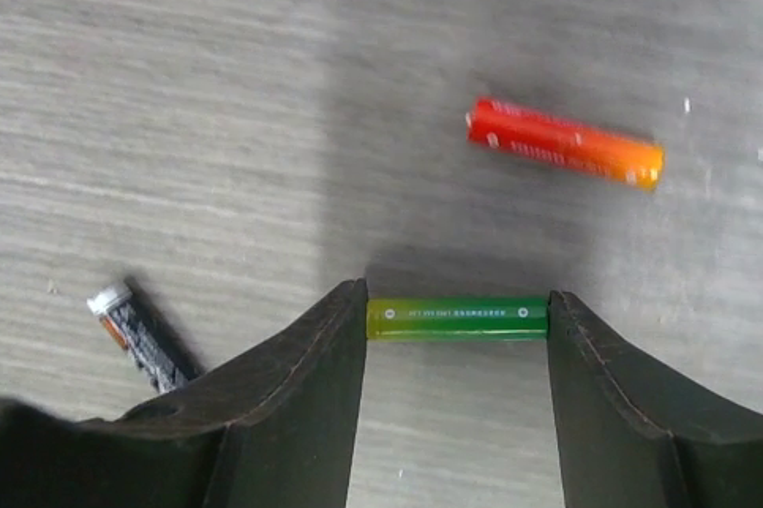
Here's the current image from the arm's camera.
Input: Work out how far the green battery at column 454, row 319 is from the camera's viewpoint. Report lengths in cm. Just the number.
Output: 14.3
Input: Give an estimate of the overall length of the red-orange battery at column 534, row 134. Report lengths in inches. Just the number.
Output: 1.7
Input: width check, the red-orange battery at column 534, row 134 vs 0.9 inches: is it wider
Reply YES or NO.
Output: NO
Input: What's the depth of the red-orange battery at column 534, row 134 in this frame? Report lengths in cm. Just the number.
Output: 13.2
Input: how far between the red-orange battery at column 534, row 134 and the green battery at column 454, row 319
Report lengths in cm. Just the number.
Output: 4.6
